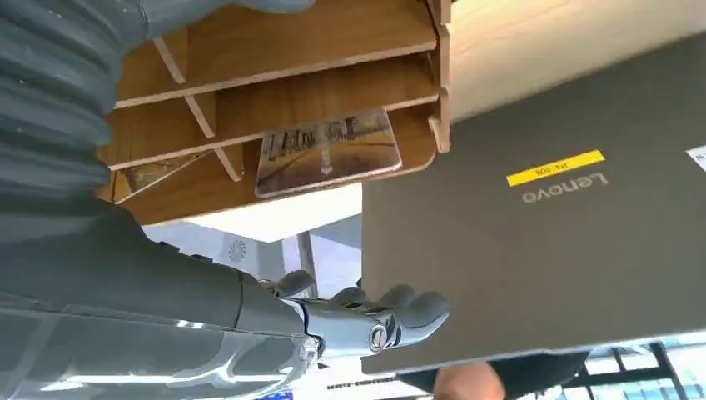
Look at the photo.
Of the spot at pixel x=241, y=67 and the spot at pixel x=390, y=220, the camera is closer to the spot at pixel x=241, y=67.
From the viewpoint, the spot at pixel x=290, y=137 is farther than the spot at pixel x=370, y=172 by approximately 2.3 cm.
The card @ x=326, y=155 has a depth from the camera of 14.5 cm.
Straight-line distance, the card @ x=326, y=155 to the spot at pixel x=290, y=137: 2.3 cm.
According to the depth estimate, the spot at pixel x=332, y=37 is 15.2 cm from the camera.
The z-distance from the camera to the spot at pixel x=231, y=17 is 15.8 cm.
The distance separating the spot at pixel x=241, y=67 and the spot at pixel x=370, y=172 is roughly 6.9 cm.
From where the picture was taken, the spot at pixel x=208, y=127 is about 15.9 cm away.
